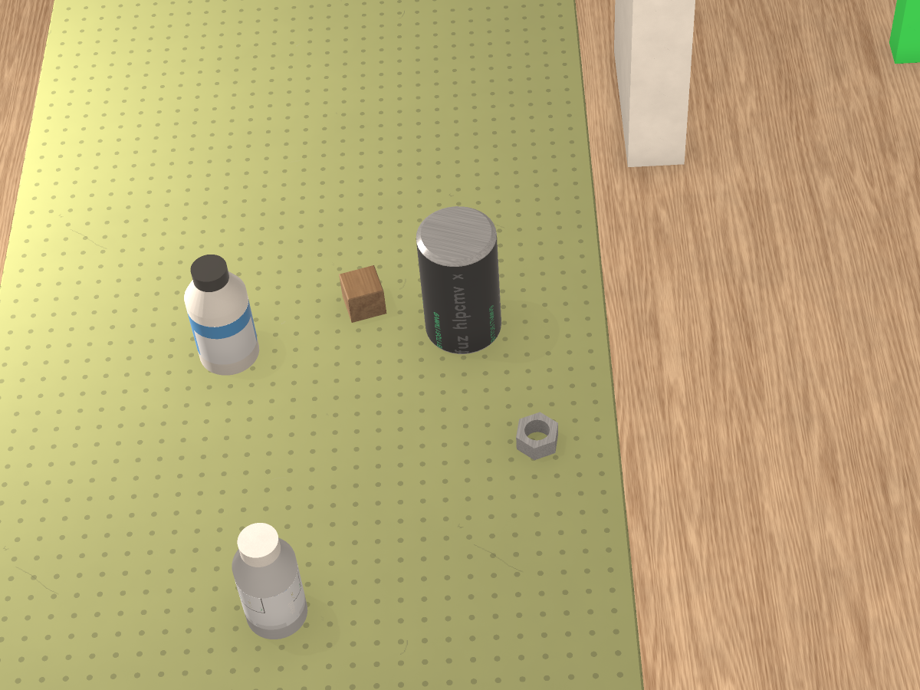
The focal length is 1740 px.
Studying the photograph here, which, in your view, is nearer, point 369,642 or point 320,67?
point 369,642

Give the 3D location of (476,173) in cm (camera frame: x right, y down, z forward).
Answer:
(1.5, -16.1, 162.8)

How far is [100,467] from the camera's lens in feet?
4.717

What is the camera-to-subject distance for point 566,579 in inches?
53.03

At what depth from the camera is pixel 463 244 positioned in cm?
140.8

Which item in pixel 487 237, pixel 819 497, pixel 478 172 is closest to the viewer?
pixel 487 237

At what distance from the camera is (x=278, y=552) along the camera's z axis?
4.155ft

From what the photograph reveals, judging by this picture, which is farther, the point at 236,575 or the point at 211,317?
the point at 211,317

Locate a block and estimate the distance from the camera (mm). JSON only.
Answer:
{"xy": [363, 294], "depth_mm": 1499}

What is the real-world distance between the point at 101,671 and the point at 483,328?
0.420 meters

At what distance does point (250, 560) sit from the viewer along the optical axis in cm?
125.7

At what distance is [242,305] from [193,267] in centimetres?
5.2

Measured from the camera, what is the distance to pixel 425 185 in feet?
5.319

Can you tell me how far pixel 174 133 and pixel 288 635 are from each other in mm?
574

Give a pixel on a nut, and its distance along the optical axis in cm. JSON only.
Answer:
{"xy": [537, 426], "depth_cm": 143.1}

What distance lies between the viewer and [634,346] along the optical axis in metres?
2.384

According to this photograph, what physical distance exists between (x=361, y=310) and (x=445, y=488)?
19.5 centimetres

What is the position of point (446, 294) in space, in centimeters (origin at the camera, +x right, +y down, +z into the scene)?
(-1.1, -4.1, 142.9)

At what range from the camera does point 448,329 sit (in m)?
1.464
